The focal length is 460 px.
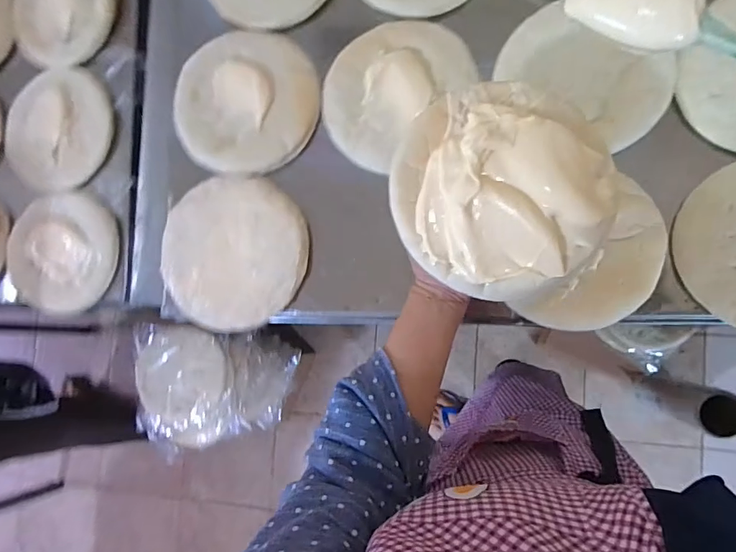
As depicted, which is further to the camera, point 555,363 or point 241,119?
point 555,363

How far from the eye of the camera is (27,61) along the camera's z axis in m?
0.876

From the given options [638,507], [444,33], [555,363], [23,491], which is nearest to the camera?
[638,507]

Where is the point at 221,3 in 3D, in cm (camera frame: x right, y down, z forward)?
(-20.0, -37.5, 69.2)

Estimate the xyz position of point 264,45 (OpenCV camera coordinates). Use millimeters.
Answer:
(-136, -306, 660)

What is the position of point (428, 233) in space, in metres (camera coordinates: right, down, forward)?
(0.056, -0.037, 0.412)

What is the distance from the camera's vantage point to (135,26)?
0.842 m

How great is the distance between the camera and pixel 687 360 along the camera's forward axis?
1199 mm

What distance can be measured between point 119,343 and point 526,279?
1610 millimetres

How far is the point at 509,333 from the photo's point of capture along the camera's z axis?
1276 millimetres

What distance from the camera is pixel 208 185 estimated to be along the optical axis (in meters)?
0.643

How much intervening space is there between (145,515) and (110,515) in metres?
0.147

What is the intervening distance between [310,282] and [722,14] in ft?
1.967

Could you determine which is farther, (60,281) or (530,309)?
(60,281)

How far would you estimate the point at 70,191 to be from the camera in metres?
0.815

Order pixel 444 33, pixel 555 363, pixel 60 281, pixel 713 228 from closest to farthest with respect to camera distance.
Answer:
pixel 713 228, pixel 444 33, pixel 60 281, pixel 555 363

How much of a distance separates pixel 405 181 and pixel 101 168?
630 millimetres

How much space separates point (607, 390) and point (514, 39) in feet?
3.200

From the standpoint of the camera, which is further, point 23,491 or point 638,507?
point 23,491

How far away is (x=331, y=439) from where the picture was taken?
0.353 meters

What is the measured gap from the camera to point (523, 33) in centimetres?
57.6

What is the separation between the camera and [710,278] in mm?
486

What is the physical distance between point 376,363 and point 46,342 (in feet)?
5.395
